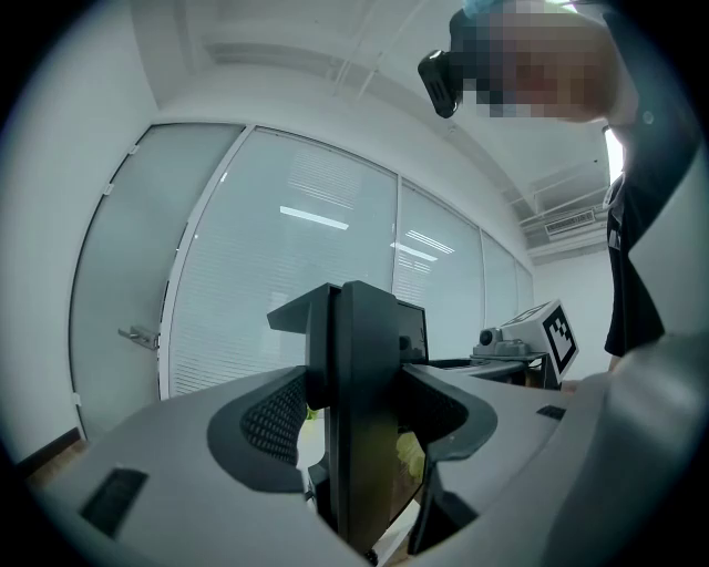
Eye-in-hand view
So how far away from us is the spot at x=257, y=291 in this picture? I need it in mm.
about 699 mm

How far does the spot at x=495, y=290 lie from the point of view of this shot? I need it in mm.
about 1445 mm

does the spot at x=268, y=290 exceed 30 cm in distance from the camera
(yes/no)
yes

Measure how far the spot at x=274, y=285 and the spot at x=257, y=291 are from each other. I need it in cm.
about 8.2 cm

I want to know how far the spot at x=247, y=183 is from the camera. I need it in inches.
about 28.4 in

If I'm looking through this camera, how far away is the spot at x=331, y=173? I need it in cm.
about 92.0 cm

